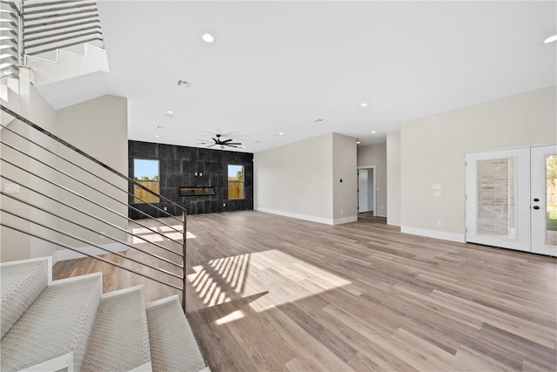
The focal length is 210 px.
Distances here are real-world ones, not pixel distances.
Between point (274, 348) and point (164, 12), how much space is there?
3.26 m

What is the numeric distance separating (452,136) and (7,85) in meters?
7.37

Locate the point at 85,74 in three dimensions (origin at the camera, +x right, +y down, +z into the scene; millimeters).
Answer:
(-2757, -1593, 3016)

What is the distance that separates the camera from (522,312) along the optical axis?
81.8 inches

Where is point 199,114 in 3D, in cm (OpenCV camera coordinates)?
(-193, -175, 516)

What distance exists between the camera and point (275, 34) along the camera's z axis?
242cm

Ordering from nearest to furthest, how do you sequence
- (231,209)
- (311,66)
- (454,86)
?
(311,66)
(454,86)
(231,209)

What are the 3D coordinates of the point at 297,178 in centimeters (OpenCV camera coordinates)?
(73, -31, 827)

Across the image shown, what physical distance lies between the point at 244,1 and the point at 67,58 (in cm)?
277

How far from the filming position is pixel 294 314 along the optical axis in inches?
81.5

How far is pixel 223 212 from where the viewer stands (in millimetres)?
10062

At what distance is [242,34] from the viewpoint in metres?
2.42

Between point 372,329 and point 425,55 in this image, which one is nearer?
point 372,329

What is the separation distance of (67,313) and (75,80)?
331cm

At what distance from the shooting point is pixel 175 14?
7.07 ft

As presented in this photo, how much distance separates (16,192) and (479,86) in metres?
7.18

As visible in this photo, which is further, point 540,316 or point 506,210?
point 506,210

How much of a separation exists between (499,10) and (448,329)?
3.09 meters

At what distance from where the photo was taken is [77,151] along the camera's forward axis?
4.93 ft

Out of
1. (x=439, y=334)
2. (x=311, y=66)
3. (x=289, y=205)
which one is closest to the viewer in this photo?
(x=439, y=334)

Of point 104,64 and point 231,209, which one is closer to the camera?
point 104,64

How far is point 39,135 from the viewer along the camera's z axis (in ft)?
10.2

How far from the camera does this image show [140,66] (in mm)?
3096
